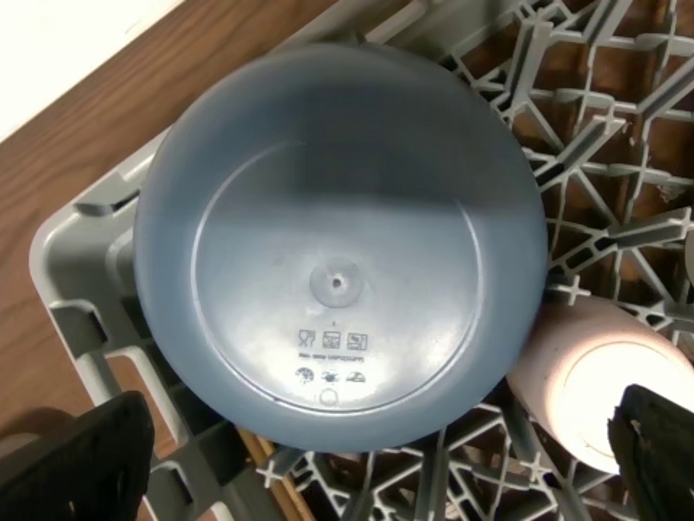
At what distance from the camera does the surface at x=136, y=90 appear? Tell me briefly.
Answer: The camera depth at the surface at x=136, y=90 is 355 mm.
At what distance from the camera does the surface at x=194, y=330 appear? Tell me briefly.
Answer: The camera depth at the surface at x=194, y=330 is 205 mm.
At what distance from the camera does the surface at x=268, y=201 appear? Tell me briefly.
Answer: The camera depth at the surface at x=268, y=201 is 187 mm.
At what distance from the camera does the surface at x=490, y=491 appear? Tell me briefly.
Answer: The camera depth at the surface at x=490, y=491 is 269 mm.
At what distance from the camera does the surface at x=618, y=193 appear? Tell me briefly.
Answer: The camera depth at the surface at x=618, y=193 is 262 mm.
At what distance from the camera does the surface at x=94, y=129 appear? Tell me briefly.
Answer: The camera depth at the surface at x=94, y=129 is 362 mm.
